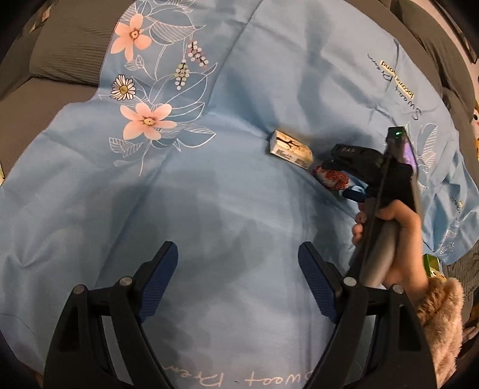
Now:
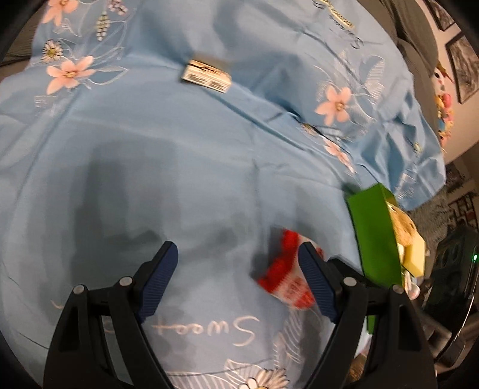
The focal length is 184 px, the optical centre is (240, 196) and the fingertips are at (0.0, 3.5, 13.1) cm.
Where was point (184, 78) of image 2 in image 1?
[272, 152]
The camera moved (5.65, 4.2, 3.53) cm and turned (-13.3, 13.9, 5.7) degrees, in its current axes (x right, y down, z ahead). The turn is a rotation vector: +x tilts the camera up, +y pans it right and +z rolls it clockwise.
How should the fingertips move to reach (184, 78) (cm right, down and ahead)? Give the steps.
Match in image 1: (272, 152)
Lens distortion: too large to triangulate
Depth by eye ≈ 22.2 cm
Right of the camera ≈ -8.1 cm
Down from the camera ≈ -17.3 cm
From the fingertips = (right, down, depth) − fingertips = (-8.1, -17.3, 22.2) − (0.0, 3.5, 13.1) = (-8.1, -20.8, 9.1) cm
Between the fingers? no
